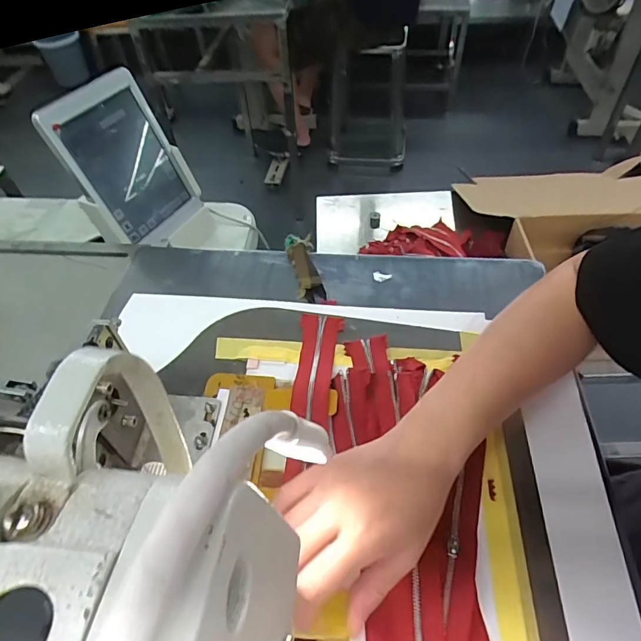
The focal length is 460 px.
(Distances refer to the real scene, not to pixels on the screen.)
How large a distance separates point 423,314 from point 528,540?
0.21 meters

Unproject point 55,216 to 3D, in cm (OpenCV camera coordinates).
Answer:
(-46.4, -18.2, 80.5)

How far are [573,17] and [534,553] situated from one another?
6.320 ft

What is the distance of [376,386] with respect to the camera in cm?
39.7

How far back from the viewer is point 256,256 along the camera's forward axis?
0.53 meters

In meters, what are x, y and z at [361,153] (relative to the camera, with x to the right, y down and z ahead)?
(0.207, -0.833, 2.298)

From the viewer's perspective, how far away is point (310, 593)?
246 millimetres

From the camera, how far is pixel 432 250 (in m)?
0.80

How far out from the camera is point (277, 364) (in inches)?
16.72

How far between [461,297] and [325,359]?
0.16 metres

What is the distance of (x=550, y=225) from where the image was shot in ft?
2.73

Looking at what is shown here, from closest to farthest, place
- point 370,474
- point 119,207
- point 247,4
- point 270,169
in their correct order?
1. point 370,474
2. point 119,207
3. point 247,4
4. point 270,169

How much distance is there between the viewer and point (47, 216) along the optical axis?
809mm

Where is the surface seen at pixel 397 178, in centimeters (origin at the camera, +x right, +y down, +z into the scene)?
(38.4, -70.5, 228.4)

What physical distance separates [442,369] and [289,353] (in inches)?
5.56

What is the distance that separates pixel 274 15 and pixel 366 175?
31.78 inches

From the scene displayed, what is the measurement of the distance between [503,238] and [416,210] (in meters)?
0.25

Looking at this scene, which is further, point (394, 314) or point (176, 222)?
point (176, 222)

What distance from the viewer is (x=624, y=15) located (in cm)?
176.5

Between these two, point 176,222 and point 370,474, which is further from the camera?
point 176,222

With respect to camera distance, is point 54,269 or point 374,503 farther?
point 54,269

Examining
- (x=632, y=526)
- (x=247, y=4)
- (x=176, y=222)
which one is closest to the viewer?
(x=632, y=526)

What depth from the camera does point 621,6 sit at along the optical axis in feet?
5.70
